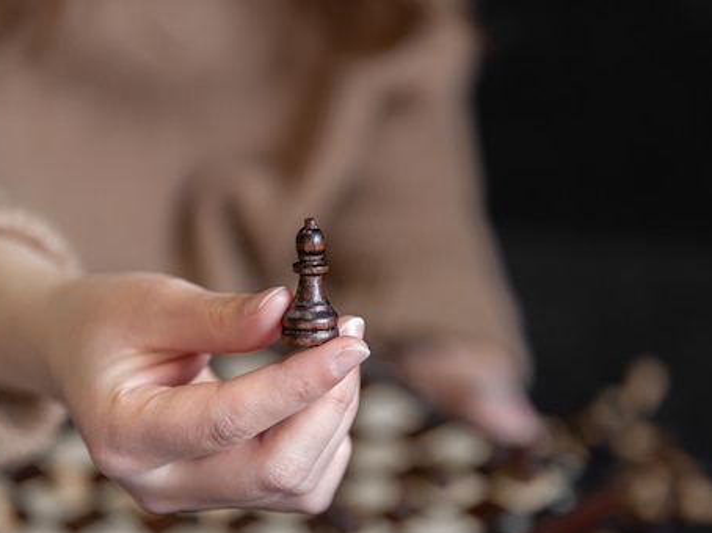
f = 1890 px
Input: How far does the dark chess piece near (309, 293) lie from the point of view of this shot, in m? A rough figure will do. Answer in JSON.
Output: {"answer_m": 0.66}
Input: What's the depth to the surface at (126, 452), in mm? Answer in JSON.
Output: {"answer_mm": 708}
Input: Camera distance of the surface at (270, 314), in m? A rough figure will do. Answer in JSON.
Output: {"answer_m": 0.68}
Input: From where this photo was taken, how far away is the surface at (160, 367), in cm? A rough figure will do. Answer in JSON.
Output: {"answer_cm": 73}
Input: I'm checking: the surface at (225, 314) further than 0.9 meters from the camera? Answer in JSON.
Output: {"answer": false}
